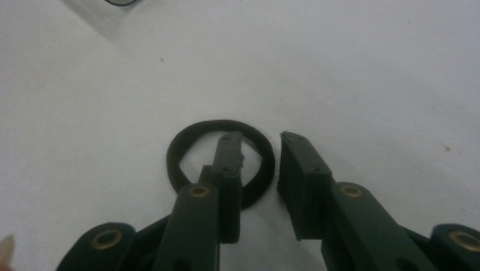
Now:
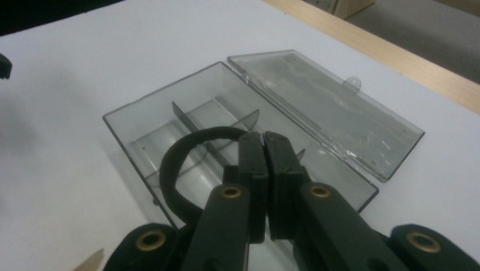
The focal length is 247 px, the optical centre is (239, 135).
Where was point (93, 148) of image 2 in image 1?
out of view
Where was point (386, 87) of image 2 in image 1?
out of view
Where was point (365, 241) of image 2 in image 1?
on the gripper
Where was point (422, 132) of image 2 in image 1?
out of view
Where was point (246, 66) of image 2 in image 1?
out of view
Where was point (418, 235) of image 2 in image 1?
on the gripper
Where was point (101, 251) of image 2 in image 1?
out of view
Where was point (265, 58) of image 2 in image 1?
out of view
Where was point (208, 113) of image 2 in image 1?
out of view
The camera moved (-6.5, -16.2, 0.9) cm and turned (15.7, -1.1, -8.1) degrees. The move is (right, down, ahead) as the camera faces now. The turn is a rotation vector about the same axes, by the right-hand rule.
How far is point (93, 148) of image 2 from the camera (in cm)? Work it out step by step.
Same point in image 1: out of view, so can't triangulate
Depth by eye ≈ 23.6 cm
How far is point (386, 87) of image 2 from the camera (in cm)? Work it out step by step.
Same point in image 1: out of view, so can't triangulate
Depth by eye ≈ 30.0 cm
